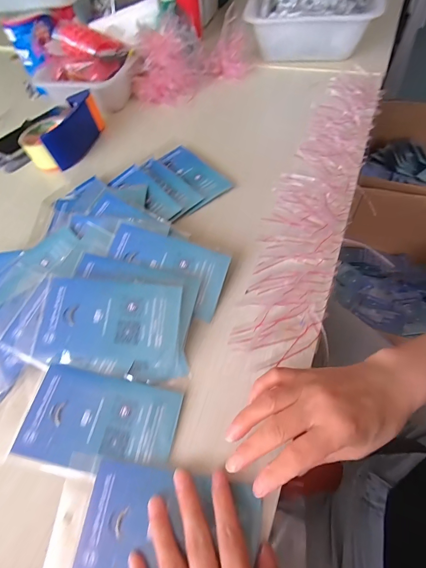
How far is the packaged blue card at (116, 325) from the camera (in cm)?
30.8
